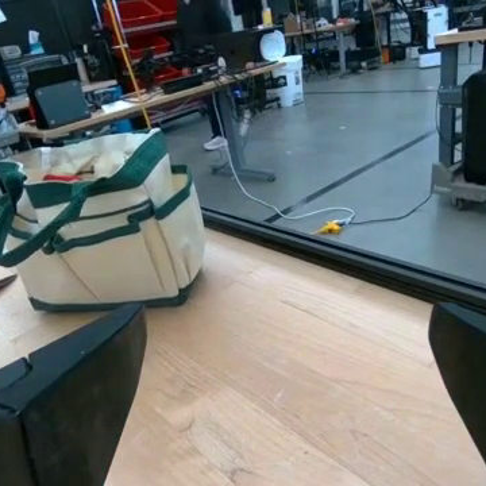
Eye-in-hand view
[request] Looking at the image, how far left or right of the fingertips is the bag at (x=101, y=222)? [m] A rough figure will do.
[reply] Maybe 0.12 m left.
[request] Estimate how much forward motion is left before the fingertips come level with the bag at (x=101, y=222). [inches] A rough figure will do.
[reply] Around 9 in to go.
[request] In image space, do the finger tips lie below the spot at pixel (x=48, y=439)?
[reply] No.
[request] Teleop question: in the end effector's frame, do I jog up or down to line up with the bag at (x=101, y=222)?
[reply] It's down.
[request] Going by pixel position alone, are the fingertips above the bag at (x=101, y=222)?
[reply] No.
